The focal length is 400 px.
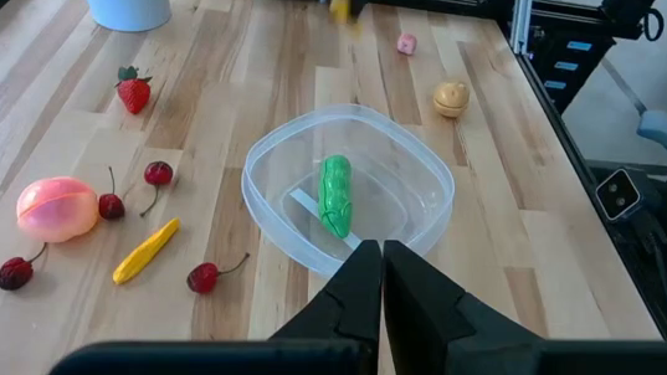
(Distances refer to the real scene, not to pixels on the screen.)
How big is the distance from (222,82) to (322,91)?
0.399 ft

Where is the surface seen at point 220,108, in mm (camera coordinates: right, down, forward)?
(-129, -90, 467)

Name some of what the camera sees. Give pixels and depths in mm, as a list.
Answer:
- green pepper (337, 194): 370 mm

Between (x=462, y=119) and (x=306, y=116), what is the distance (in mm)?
200

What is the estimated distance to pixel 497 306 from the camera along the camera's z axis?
0.346 metres

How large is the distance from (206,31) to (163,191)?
285 millimetres

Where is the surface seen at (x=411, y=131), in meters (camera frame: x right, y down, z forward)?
(0.095, -0.068, 0.484)

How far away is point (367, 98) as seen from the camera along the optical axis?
51.3 cm

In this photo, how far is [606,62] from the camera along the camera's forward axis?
90.54 inches

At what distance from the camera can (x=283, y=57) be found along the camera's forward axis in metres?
0.546

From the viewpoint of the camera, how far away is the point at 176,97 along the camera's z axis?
47.0 cm

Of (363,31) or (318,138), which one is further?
(363,31)

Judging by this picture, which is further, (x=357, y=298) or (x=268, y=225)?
(x=268, y=225)

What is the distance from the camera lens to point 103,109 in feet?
1.457

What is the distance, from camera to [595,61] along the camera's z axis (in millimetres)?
740

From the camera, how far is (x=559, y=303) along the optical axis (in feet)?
1.161

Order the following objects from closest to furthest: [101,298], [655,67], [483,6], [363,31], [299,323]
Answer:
[299,323], [101,298], [363,31], [483,6], [655,67]

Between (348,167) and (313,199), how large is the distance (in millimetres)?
47
